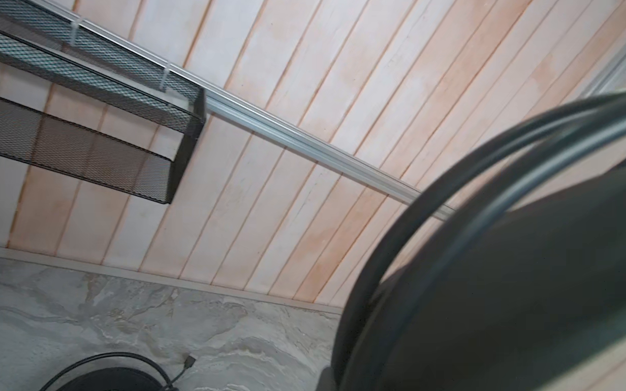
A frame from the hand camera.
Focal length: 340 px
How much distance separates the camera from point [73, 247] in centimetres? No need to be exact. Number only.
66

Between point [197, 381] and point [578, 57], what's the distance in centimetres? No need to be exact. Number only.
97

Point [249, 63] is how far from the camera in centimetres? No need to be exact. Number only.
57

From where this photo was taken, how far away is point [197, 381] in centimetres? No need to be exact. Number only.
60

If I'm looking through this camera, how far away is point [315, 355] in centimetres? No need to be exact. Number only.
78

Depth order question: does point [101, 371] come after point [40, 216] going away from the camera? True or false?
false

